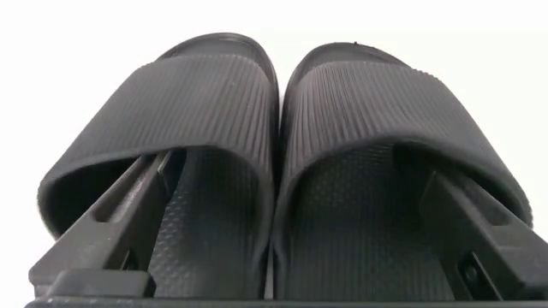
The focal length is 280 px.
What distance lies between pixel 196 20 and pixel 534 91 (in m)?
0.264

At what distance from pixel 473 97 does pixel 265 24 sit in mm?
168

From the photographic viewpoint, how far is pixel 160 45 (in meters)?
0.227

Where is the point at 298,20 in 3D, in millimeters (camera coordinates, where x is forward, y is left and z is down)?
(234, -22, -110)

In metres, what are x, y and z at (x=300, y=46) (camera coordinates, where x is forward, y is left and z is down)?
(0.224, -0.023, -0.085)

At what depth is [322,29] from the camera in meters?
0.232

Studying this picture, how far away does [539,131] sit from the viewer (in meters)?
0.183

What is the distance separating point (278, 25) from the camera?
23.4cm

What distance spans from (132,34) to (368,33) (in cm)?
19.4

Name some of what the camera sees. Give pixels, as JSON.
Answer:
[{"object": "black slippers", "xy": [214, 111]}]

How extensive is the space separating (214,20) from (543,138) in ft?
0.830

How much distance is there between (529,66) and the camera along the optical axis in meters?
0.209

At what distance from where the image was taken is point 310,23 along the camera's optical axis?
23.3 cm

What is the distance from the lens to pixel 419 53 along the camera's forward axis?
0.220 meters

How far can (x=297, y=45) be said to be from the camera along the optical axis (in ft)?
0.736
